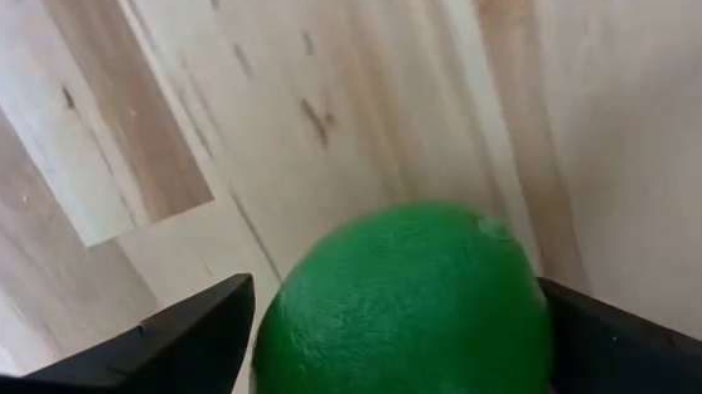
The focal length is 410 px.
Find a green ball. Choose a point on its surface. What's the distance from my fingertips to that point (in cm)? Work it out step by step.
Where the fingertips would meet: pixel (398, 296), depth ≈ 11.0 cm
Green ball: pixel (401, 360), depth ≈ 7.7 cm
Forward = object depth - fingertip depth = 7.7 - 11.0 = -3.3 cm
Right of the fingertips ≈ -0.2 cm
Down from the fingertips ≈ 0.7 cm
Total distance = √(forward² + right² + down²) = √((-3.3)² + (-0.2)² + 0.7²) = 3.4 cm
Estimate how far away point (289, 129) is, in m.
0.119
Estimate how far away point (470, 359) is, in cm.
7.7
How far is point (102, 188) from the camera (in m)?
0.122
